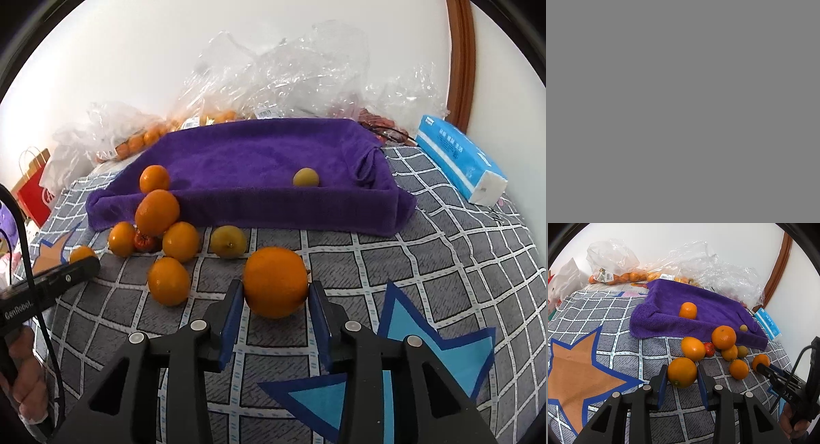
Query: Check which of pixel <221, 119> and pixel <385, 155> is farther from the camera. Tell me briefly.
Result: I'd go with pixel <221, 119>.
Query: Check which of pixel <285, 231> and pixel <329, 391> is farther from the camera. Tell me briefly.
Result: I'd go with pixel <285, 231>.
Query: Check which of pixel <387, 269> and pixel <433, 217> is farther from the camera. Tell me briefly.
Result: I'd go with pixel <433, 217>.
